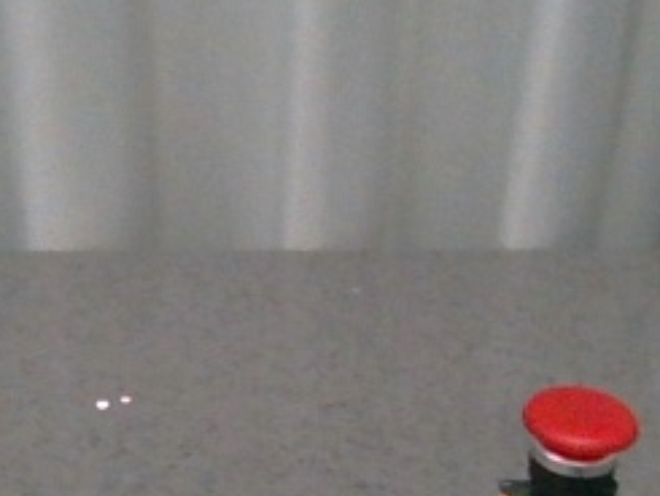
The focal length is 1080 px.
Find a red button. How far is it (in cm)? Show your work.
Location: (580, 424)
Endpoints: (526, 424), (637, 424)
Apparent span = 637 − 526 = 111 px
Actual span ≈ 3.6 cm
Depth = focal length × actual span ÷ apparent span = 1080 × 3.6 ÷ 111 = 35.0 cm
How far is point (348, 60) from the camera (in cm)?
62.7
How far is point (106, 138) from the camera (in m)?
0.662
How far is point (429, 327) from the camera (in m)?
0.587
